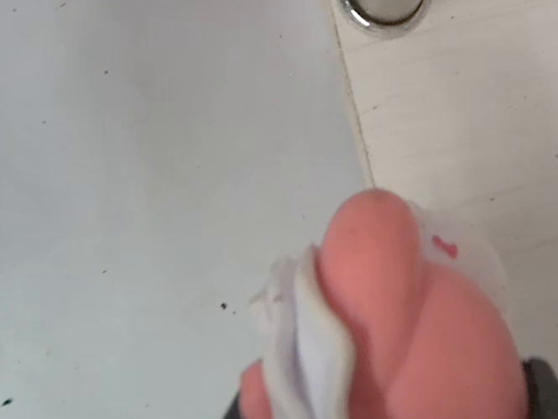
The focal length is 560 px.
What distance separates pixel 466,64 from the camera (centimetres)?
16.7 cm

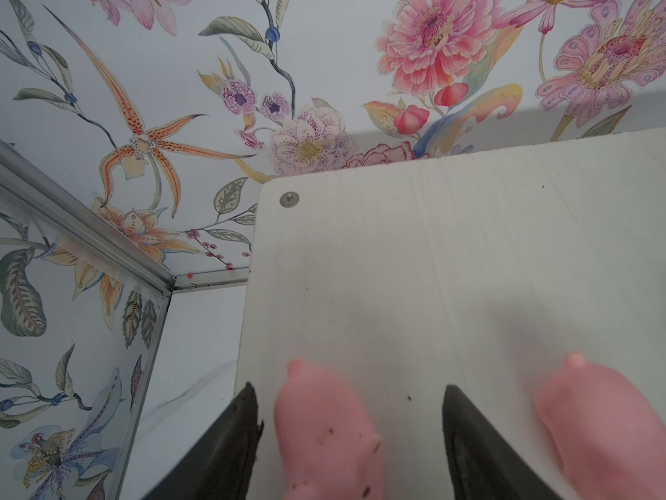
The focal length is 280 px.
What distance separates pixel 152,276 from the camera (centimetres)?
55.2 cm

